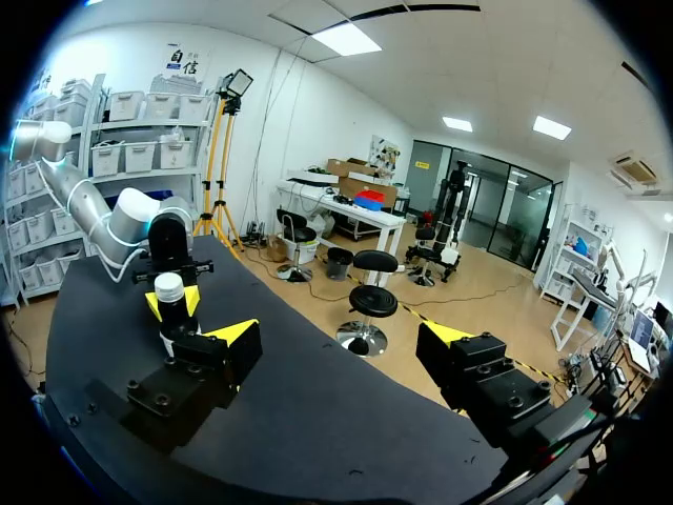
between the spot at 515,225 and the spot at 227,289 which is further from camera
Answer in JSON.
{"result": "spot at 515,225"}
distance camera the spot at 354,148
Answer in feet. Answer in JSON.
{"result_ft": 12.0}
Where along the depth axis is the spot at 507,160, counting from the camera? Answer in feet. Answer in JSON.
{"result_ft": 12.7}
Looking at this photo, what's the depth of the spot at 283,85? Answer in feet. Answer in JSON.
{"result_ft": 7.1}
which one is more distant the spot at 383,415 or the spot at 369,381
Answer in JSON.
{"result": "spot at 369,381"}
